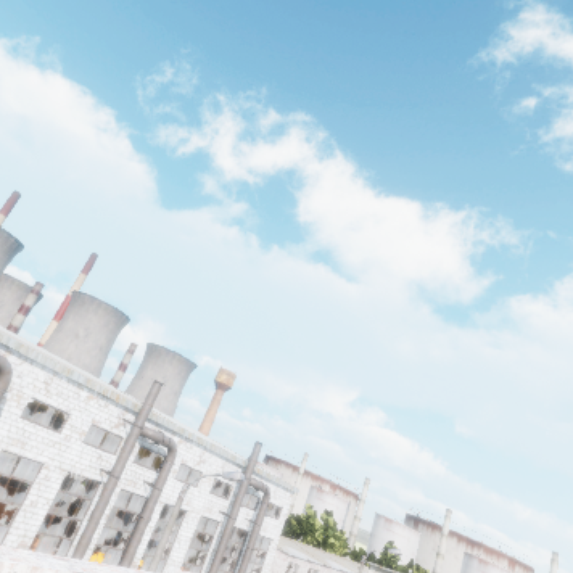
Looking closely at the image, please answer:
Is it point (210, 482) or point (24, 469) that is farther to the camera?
point (24, 469)

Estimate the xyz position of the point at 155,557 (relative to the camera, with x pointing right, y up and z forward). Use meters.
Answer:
(-5.46, -10.58, 21.92)

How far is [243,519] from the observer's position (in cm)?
4365

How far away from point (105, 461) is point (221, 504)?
13.3 meters

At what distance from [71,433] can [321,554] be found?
66.4m

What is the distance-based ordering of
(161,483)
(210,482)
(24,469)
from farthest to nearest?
(24,469) > (210,482) > (161,483)

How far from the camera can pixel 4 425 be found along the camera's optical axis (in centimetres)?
2424

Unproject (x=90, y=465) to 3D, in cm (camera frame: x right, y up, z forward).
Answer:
(-1108, -972, 2926)

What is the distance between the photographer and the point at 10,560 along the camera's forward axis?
12.7 feet

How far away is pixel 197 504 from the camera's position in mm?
38136

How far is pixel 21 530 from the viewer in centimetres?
2615

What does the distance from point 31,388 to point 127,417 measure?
721 cm

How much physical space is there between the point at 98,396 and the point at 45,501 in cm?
550

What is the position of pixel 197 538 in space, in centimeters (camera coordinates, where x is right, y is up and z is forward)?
(-920, -2375, 5328)

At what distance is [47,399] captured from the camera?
85.5 feet

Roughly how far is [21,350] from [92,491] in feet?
37.4

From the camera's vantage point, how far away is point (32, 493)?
86.3ft

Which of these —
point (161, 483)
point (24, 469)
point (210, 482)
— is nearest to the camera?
point (161, 483)

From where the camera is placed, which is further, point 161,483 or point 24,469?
point 24,469

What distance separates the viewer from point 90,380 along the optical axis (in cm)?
2797

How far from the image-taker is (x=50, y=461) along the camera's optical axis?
26.9 meters

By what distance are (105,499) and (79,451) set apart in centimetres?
297
